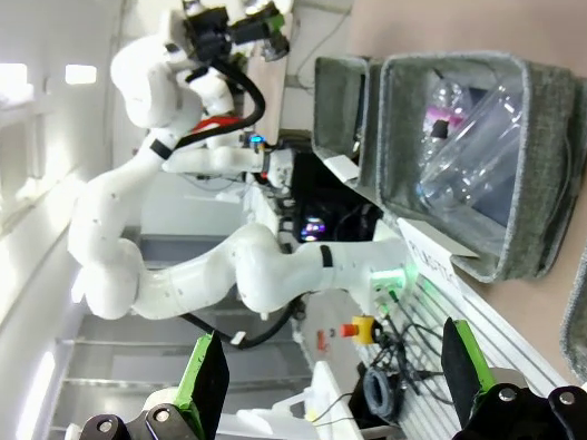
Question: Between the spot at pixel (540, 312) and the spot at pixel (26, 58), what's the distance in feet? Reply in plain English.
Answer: Taking depth into account, the spot at pixel (540, 312) and the spot at pixel (26, 58) are 10.8 feet apart.

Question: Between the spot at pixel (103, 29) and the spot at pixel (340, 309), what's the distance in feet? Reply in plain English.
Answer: Taking depth into account, the spot at pixel (103, 29) and the spot at pixel (340, 309) are 12.9 feet apart.

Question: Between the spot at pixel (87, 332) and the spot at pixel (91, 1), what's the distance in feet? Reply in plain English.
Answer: Taking depth into account, the spot at pixel (87, 332) and the spot at pixel (91, 1) are 11.1 feet apart.

